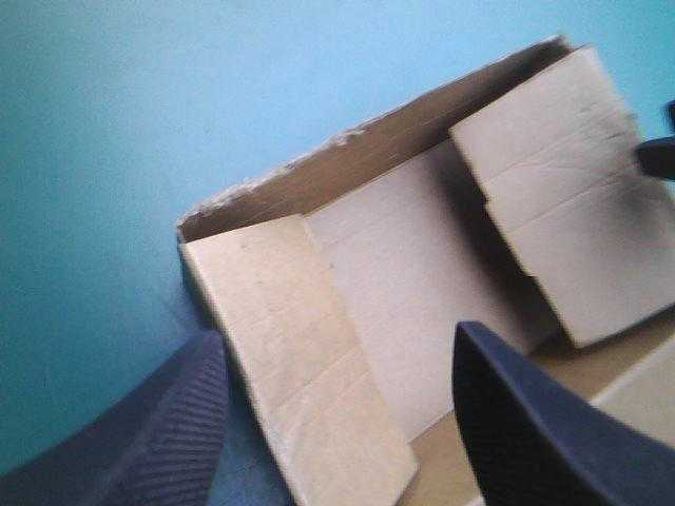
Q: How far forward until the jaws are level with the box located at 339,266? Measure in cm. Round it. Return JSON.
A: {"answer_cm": 24}
